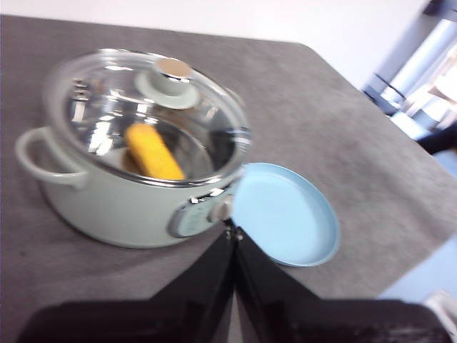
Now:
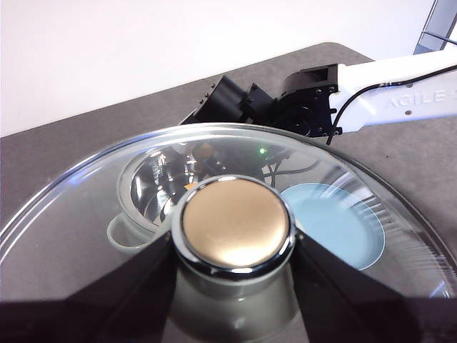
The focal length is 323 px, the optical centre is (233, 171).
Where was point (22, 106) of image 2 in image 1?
out of view
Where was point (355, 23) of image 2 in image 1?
[330, 36]
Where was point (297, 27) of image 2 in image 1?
[280, 16]
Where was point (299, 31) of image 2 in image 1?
[281, 21]
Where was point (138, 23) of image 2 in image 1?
out of view
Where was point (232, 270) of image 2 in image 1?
moved
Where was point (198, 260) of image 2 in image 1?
moved
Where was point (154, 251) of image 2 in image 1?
on the gripper
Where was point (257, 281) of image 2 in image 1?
moved
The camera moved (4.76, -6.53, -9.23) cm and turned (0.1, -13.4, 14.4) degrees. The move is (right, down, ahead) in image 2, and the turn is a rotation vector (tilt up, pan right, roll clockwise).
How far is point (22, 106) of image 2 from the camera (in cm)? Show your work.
Same point in image 1: out of view, so can't triangulate
Depth by eye ~ 75.9 cm
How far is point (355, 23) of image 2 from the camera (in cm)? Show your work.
Same point in image 1: (330, 36)
Lens distortion: small
With the camera's turn undone = (330, 36) rotated by (-0.1, 13.4, -14.4) degrees = (377, -7)
Disparity in y = -7 - 23 = -30 px
Pixels from centre = -7 - 171 = -178 px
Depth = (focal length * move down - pixels from centre * move ahead) / disparity = (323 * (-6.53) - (-178) * (-9.23)) / (-30) = (-2109.19 - 1642.94) / (-30) = -3752.13 / (-30) = 125.1 cm
